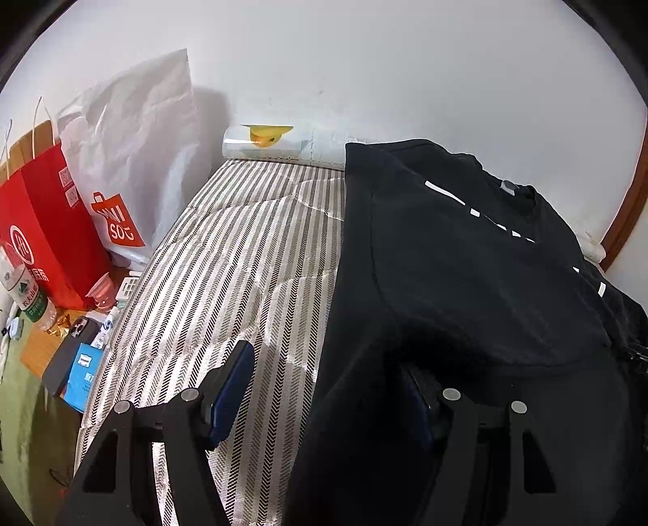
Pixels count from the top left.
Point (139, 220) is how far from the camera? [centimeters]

25.4 cm.

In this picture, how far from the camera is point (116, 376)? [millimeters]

102 mm.

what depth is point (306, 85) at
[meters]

0.258 m.

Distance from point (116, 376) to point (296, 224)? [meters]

0.179 m.

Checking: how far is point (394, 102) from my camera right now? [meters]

0.268 m.

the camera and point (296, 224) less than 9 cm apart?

No.

